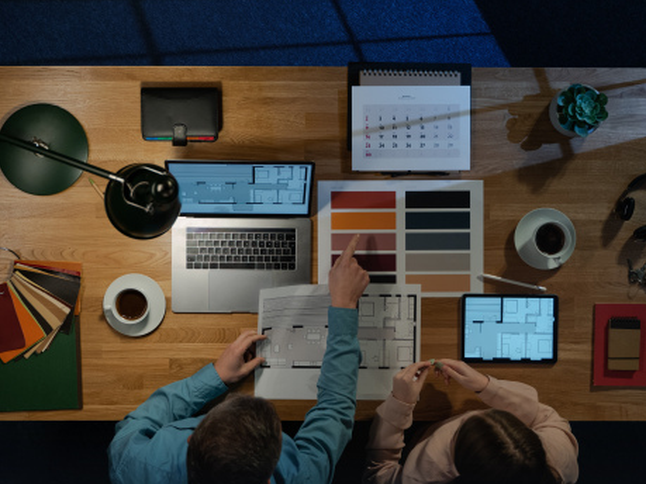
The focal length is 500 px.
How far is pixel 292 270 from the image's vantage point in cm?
154

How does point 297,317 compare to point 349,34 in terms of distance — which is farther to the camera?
point 349,34

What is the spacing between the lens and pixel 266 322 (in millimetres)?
1528

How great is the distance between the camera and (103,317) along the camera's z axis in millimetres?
1534

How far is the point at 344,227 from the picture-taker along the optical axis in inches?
60.9

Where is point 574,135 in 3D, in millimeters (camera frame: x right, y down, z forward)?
(770, -325, 1546)

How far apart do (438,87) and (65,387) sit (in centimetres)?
144

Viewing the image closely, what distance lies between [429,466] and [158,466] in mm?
719

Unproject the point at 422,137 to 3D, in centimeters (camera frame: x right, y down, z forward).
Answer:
(30, -32, 153)

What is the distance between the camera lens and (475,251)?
1553 millimetres

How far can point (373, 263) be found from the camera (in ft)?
5.09

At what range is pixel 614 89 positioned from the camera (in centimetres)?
154

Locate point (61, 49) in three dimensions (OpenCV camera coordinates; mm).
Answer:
(-1154, -846, 2219)

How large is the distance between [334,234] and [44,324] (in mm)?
906

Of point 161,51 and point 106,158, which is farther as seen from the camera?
point 161,51

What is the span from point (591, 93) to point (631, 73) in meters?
0.21

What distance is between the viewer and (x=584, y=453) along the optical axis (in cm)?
215

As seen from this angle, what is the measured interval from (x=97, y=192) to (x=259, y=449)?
36.0 inches

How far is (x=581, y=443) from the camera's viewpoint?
216 cm

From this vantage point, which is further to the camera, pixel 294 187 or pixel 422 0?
pixel 422 0

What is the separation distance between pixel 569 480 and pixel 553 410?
19 centimetres
